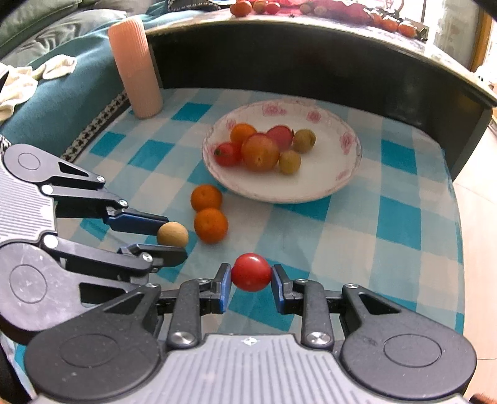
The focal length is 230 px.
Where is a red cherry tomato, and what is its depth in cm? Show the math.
Pixel: (251, 271)
Edges: (243, 289), (260, 255)
Size in pixels = sqrt((260 - 243)^2 + (289 - 255)^2) = 38 px
Physical size ≈ 2.3 cm
Depth = focal length * physical size / size in pixels = 230 * 2.3 / 38 = 13.9 cm
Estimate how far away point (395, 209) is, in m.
0.22
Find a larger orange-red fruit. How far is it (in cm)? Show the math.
Pixel: (259, 150)
Edges: (241, 152), (279, 152)
Size in pixels = 279 - 241 = 38 px
Physical size ≈ 4.0 cm
Depth = focal length * physical size / size in pixels = 230 * 4.0 / 38 = 24.2 cm
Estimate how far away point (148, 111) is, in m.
0.36
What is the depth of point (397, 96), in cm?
26.3
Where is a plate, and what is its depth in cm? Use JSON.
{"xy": [326, 168], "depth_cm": 25.2}
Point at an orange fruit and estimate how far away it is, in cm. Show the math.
Pixel: (209, 223)
Edges: (203, 209), (219, 241)
Size in pixels = sqrt((219 - 203)^2 + (241 - 209)^2) = 36 px
Physical size ≈ 3.3 cm
Depth = focal length * physical size / size in pixels = 230 * 3.3 / 36 = 21.1 cm
